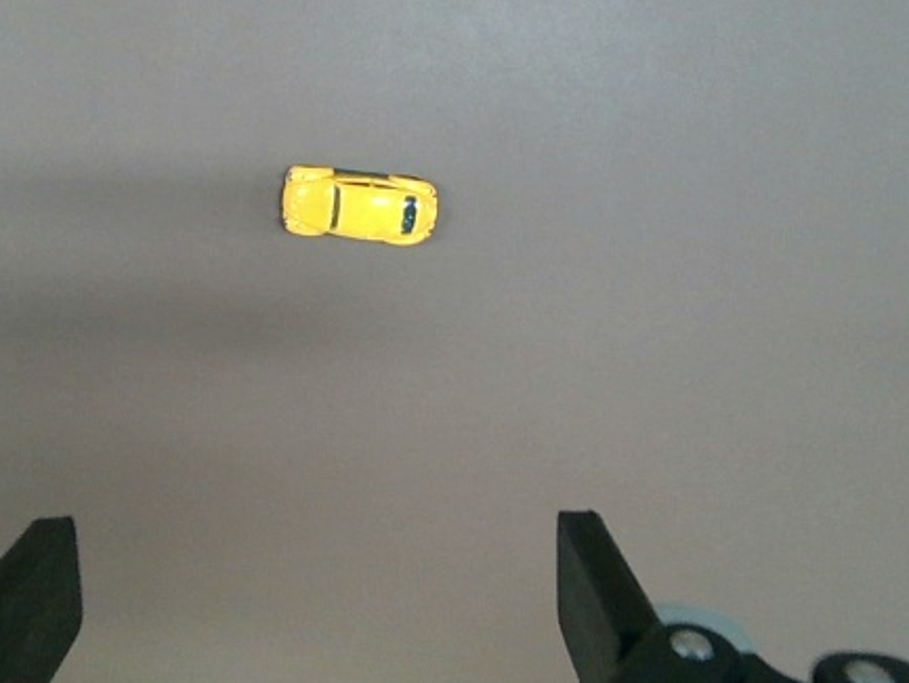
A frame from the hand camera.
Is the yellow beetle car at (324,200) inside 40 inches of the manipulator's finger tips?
yes
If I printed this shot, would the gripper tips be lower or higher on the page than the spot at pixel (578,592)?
higher
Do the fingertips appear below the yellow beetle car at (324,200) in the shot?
yes
